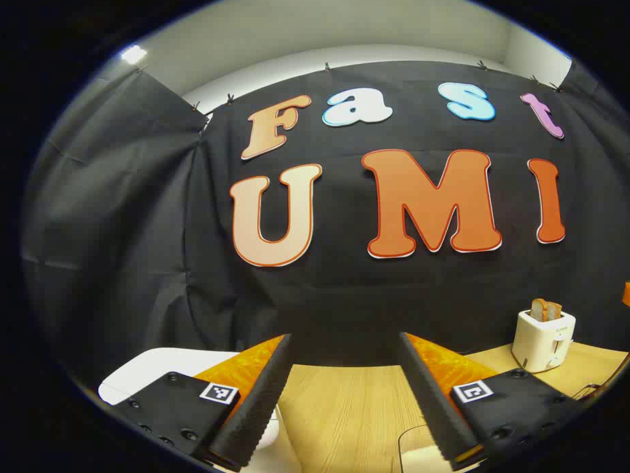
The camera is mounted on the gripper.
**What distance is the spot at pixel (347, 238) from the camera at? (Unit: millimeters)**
About 556 millimeters.

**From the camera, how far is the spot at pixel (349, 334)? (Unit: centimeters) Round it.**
The depth is 55 centimeters.

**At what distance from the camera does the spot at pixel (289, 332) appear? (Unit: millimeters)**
Roughly 615 millimeters from the viewpoint.

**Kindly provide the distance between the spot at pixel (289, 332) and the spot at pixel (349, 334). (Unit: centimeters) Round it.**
19 centimeters or so.

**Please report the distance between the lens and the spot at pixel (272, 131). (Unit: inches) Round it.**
Roughly 30 inches.

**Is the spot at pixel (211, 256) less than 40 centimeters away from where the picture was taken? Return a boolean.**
False

